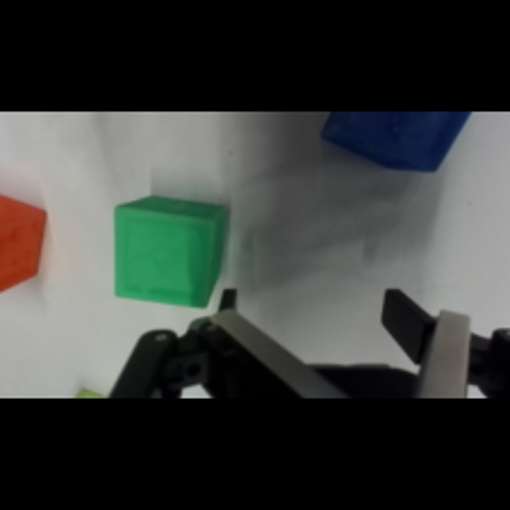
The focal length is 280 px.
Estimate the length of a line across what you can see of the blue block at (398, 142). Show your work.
Actual span: about 6.3 cm
Edges: (331, 142), (451, 142)
Apparent span = 451 - 331 = 120 px
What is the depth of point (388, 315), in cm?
14.3
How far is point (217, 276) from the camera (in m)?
0.189
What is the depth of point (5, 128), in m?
0.180
